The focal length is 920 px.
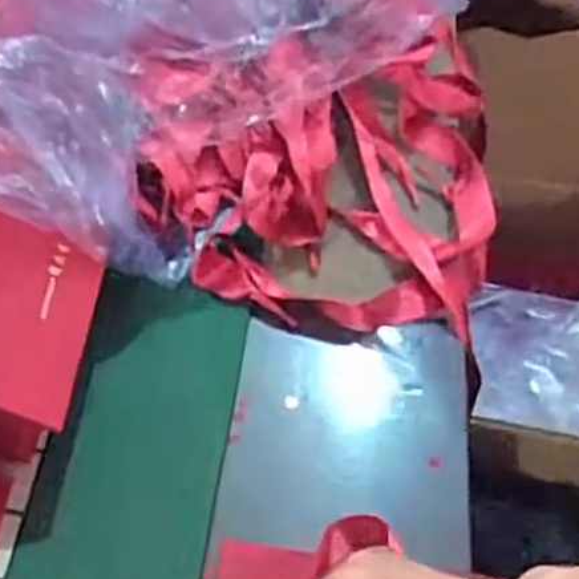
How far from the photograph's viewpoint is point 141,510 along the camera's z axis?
17.16 inches

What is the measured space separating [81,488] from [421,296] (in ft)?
0.631

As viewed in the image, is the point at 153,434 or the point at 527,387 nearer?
the point at 153,434

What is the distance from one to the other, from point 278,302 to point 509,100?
1.573 ft

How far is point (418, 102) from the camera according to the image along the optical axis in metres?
0.536

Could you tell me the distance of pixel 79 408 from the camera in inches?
17.00

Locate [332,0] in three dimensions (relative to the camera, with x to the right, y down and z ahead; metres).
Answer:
(0.020, -0.137, 0.441)

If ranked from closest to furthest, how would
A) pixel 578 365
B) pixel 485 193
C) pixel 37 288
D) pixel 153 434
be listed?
pixel 37 288 → pixel 153 434 → pixel 485 193 → pixel 578 365

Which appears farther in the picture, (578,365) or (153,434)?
(578,365)

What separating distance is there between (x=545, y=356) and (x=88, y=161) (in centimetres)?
34.9

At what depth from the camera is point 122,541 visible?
16.79 inches

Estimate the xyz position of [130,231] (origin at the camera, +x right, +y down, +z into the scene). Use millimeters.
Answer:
(-76, -27, 434)

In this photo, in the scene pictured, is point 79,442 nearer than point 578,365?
Yes

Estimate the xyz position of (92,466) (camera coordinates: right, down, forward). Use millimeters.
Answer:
(-94, 84, 430)

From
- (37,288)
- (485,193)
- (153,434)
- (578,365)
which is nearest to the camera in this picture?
(37,288)

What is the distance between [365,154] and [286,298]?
0.331 feet

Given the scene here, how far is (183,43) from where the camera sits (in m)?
0.427

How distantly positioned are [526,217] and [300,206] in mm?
461

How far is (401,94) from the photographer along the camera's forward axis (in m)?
0.545

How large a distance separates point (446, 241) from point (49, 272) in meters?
0.210

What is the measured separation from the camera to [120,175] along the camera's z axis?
42.4 centimetres

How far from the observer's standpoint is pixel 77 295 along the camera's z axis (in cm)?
41.9

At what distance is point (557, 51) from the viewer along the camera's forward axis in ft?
2.721
